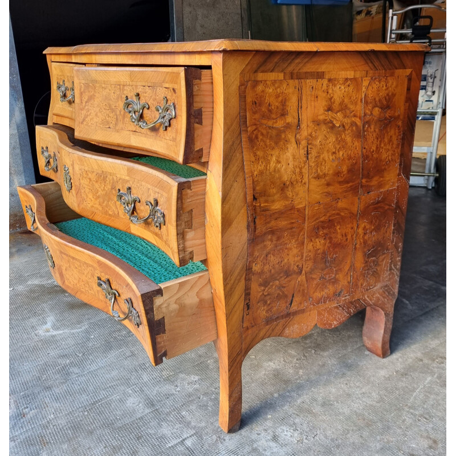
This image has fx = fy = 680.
(1) Before I go further, how long is the side panel of chest near (320, 186) in centimetres? Answer in a sentence.
Solution: The span of the side panel of chest near (320, 186) along its longest direction is 57 centimeters.
(2) What's the distance between the side panel of chest near (320, 186) and the green drawer liner near (129, 249) in centimetres? Answer in a sentence.
Solution: In the real scene, the side panel of chest near (320, 186) and the green drawer liner near (129, 249) are separated by 56 centimeters, point to point.
(3) Compute the depth of the side panel of chest near (320, 186) in camera coordinates. I need it in centimetres. Answer in a sentence.
Solution: From the lens, the side panel of chest near (320, 186) is about 161 centimeters away.
